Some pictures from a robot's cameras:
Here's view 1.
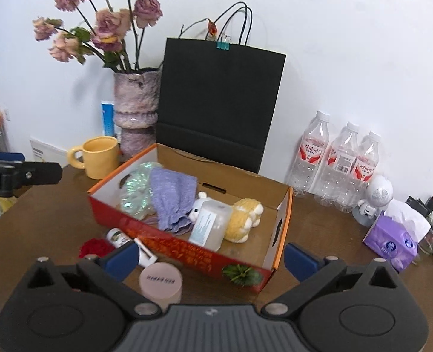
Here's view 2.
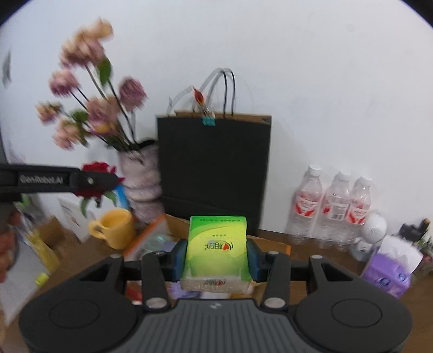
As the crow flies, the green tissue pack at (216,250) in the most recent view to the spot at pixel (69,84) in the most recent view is 42.4cm.
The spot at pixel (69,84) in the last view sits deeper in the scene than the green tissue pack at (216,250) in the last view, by 15.7cm.
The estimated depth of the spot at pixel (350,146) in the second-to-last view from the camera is 45.9cm.
